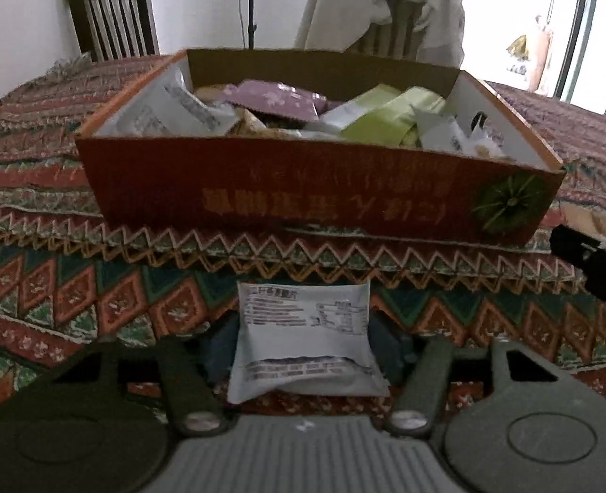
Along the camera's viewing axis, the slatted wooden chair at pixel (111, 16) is 74 centimeters out.
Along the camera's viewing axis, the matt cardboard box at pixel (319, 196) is 21 centimeters out.
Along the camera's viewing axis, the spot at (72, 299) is 18 centimeters out.
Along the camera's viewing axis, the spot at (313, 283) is 20 centimeters out.
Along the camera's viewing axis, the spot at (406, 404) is 7 centimeters out.
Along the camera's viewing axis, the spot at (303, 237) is 23 centimeters out.
